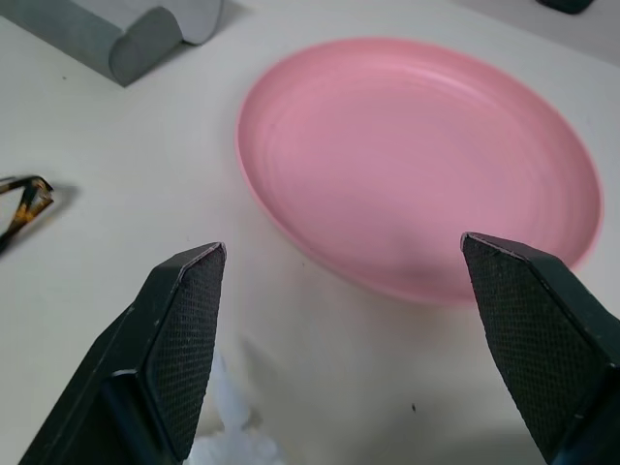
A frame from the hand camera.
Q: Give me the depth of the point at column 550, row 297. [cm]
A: It's 6.7 centimeters away.
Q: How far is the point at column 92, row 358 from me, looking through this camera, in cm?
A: 6.0 centimeters from the camera.
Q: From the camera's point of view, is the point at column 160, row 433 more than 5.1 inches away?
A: nope
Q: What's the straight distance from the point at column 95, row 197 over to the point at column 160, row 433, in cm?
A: 16.9 centimeters
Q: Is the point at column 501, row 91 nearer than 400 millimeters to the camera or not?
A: yep
